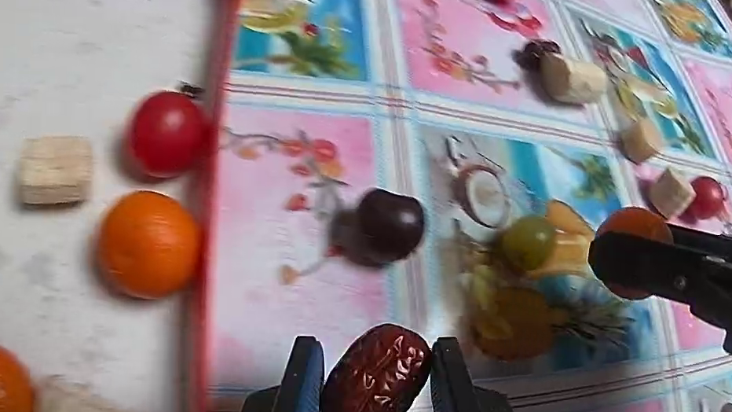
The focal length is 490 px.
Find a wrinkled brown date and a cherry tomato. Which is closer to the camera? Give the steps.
Wrinkled brown date: at (379, 376), depth ≈ 11.3 cm
Cherry tomato: at (170, 131), depth ≈ 16.3 cm
Compare the depths: 11.3 < 16.3
Closer to the camera: wrinkled brown date
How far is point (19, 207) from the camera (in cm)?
15.0
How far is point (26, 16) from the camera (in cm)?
18.2
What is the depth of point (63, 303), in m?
0.145
